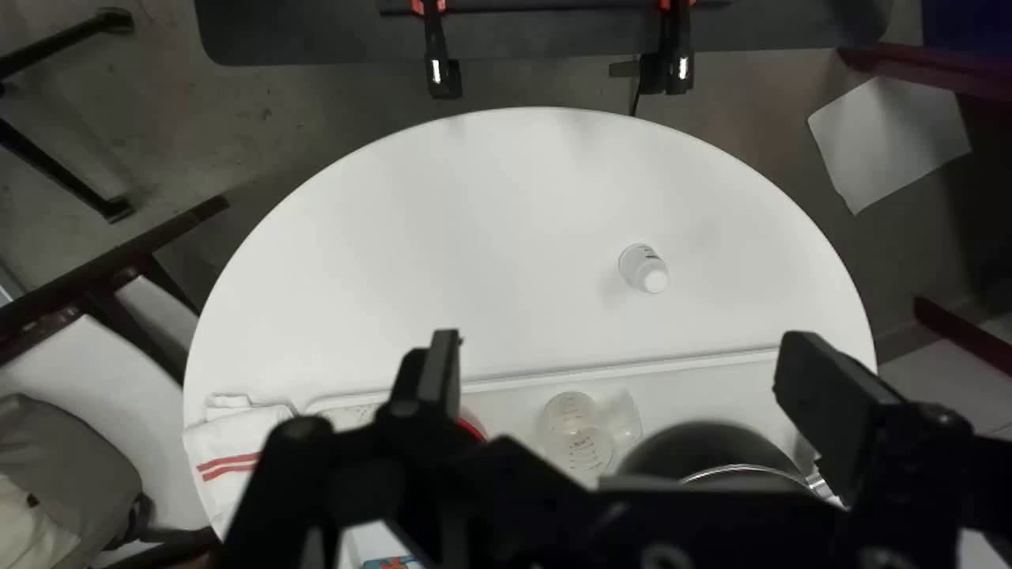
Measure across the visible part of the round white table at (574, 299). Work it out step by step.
True size ~ 78.7 cm
Edge pixels: (193, 339), (846, 271)
Size in pixels = sqrt((846 - 193)**2 + (339 - 271)**2) = 657 px
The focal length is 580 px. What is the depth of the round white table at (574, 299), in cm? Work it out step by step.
Depth = focal length * true size / size in pixels = 580 * 78.7 / 657 = 69.5 cm
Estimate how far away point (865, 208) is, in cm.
152.1
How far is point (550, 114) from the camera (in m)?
0.618
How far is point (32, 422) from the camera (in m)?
0.915
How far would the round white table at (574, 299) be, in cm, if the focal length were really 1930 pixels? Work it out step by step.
Depth = focal length * true size / size in pixels = 1930 * 78.7 / 657 = 231.2 cm
